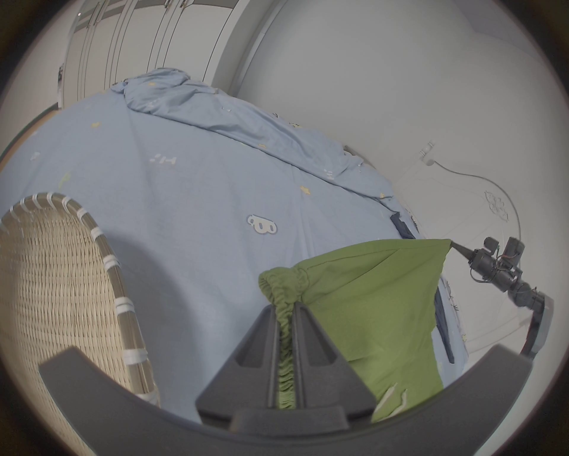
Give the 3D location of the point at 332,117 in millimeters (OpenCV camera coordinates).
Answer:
(441, -1007, 1191)

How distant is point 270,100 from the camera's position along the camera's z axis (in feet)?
3.529

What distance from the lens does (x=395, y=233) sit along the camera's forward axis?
1.869 feet

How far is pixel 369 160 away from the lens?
1.518 meters

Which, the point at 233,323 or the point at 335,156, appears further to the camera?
the point at 335,156

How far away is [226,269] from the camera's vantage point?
179 millimetres

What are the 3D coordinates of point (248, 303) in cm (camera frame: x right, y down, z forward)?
(-4.2, 8.9, 16.7)

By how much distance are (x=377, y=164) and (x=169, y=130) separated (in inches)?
67.64

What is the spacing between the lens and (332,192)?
46.4cm

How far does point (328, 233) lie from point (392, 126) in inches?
67.29

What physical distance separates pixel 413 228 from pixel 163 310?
1198mm

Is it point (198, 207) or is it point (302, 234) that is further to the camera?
point (302, 234)

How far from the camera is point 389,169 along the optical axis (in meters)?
1.218

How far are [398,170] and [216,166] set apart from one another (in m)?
1.476

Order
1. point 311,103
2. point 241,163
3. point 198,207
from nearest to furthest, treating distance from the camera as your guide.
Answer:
point 198,207 → point 241,163 → point 311,103

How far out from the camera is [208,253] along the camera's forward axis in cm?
17.9

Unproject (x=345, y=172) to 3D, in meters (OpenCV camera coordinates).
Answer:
(0.235, -0.214, 0.552)

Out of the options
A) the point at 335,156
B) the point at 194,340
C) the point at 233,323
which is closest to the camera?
the point at 194,340

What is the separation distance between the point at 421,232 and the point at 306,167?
996 millimetres

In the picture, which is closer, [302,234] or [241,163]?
[302,234]

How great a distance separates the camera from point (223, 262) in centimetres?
18.2

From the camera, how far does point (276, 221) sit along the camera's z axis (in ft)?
0.887

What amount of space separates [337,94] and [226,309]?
1.602 metres
